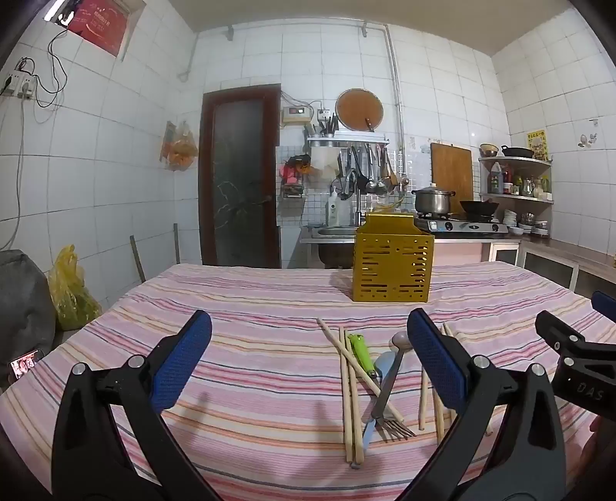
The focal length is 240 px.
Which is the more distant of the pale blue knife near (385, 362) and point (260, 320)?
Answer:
point (260, 320)
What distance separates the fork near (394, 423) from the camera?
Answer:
approximately 15.5 cm
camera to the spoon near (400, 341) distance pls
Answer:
approximately 27.9 cm
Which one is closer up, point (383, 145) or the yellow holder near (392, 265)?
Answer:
the yellow holder near (392, 265)
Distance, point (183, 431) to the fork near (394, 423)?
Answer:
approximately 18.6 cm
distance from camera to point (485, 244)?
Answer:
approximately 121.4 cm
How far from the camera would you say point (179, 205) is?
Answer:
approximately 172.7 cm
